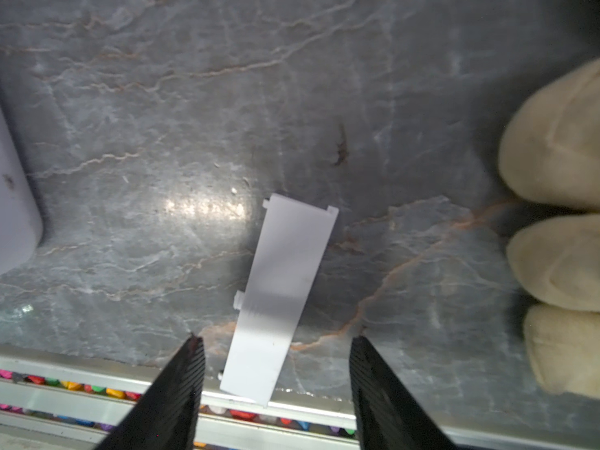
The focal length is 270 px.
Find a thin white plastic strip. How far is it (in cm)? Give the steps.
Pixel: (298, 224)
Edge pixels: (246, 287), (303, 308)
Apparent size = √((303 − 246)² + (308 − 287)²) = 61 px
Actual size ≈ 2.4 cm
Depth = focal length × actual size ÷ apparent size = 270 × 2.4 ÷ 61 = 10.6 cm
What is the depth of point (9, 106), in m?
0.106
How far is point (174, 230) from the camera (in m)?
0.111
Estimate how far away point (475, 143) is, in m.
0.084
